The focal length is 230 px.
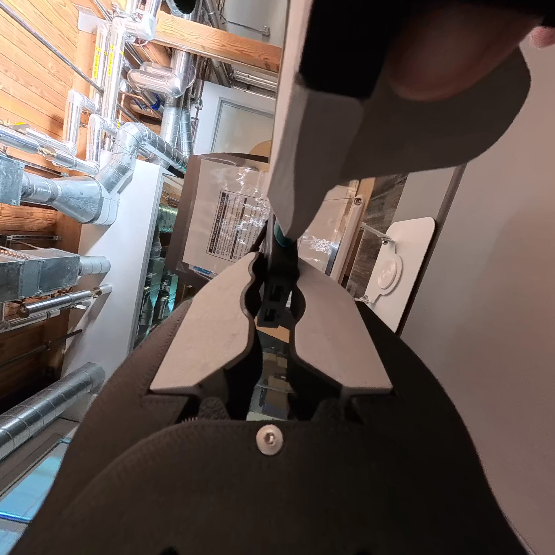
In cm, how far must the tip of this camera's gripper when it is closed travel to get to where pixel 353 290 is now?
259.7

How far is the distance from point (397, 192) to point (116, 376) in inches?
99.82

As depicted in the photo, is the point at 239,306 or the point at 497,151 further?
the point at 497,151

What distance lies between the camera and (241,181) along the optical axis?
0.433 m

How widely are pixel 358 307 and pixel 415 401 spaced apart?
3.7 cm

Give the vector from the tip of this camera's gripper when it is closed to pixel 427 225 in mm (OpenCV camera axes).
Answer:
(255, -80, 250)

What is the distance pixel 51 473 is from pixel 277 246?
12.564 ft

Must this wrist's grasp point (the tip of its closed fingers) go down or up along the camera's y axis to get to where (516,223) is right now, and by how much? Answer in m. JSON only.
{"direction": "up", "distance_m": 0.048}

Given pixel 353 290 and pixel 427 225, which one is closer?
pixel 427 225

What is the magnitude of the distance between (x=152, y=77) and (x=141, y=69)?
0.300m

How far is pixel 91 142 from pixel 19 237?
3.844 feet

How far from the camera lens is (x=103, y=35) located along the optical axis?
2220 millimetres

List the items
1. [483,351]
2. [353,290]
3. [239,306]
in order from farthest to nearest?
[353,290] > [483,351] > [239,306]

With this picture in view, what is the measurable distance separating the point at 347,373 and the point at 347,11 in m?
0.076

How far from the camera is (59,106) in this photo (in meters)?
2.377

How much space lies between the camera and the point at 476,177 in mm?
323

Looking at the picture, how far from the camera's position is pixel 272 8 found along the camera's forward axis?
12.986 ft

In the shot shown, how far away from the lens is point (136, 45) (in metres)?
2.629

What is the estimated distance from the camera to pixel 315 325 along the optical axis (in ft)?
0.273

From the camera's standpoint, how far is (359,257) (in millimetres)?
2686

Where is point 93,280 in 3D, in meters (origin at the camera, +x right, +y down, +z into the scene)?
(-2.173, 0.036, 2.750)

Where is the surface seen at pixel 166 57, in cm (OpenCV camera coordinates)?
(-138.7, -274.3, 289.7)

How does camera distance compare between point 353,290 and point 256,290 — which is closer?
point 256,290

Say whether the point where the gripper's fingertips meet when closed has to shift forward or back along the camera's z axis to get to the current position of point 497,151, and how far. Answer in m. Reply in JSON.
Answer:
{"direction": "forward", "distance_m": 0.156}

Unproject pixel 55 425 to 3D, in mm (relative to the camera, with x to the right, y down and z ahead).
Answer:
(-2622, 1750, 2755)

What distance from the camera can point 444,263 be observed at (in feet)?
1.107

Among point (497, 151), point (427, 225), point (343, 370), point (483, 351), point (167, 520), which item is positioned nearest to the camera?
point (167, 520)
